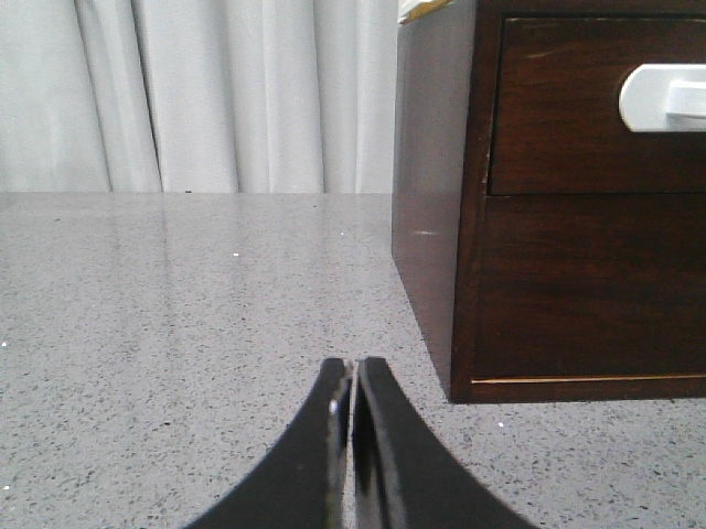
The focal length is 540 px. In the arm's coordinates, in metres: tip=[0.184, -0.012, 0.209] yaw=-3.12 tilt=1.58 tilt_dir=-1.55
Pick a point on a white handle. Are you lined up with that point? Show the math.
White handle: at (662, 98)
Spot straight below the gripper: below the image
Gap right in the image ≈ 0.141 m
Gap up in the image ≈ 0.153 m
Image right, in the arm's axes = (cos(yaw), sin(yaw)) = (cos(-3.12), sin(-3.12)) = (-1.000, -0.022)
Image up, in the arm's axes = (-sin(yaw), cos(yaw)) = (0.022, -1.000)
Move = gap right · image right + gap up · image up = 0.141 · (-1.000, -0.022) + 0.153 · (0.022, -1.000) = (-0.138, -0.156) m
Goal = tip + move = (0.184, -0.012) + (-0.138, -0.156) = (0.046, -0.168) m
Length of the move = √((-0.138)² + (-0.156)²) = 0.208 m
Lined up (within 0.02 m)? 0.208 ≥ 0.02, so no
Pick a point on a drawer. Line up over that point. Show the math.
Drawer: at (574, 110)
Spot straight below the gripper: below the image
Gap right in the image ≈ 0.103 m
Gap up in the image ≈ 0.156 m
Image right, in the arm's axes = (cos(yaw), sin(yaw)) = (cos(-3.12), sin(-3.12)) = (-1.000, -0.022)
Image up, in the arm's axes = (-sin(yaw), cos(yaw)) = (0.022, -1.000)
Move = gap right · image right + gap up · image up = 0.103 · (-1.000, -0.022) + 0.156 · (0.022, -1.000) = (-0.100, -0.158) m
Goal = tip + move = (0.184, -0.012) + (-0.100, -0.158) = (0.084, -0.170) m
Length of the move = √((-0.100)² + (-0.158)²) = 0.187 m
Lined up before the move (within 0.02 m)? 0.187 ≥ 0.02, so no
